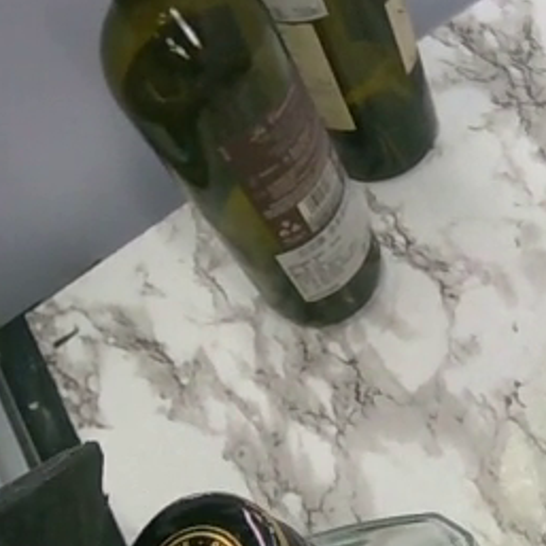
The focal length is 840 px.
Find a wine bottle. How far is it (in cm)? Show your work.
Location: (200, 75)
Endpoints: (126, 110), (275, 31)
Size in the image = √((275 - 126)² + (110 - 31)²) = 169 px
Physical size ≈ 6.7 cm
Distance = focal length × physical size / size in the image = 840 × 6.7 / 169 = 33.3 cm
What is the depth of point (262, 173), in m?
0.360
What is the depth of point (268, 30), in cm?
33.1
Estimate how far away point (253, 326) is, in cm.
49.5
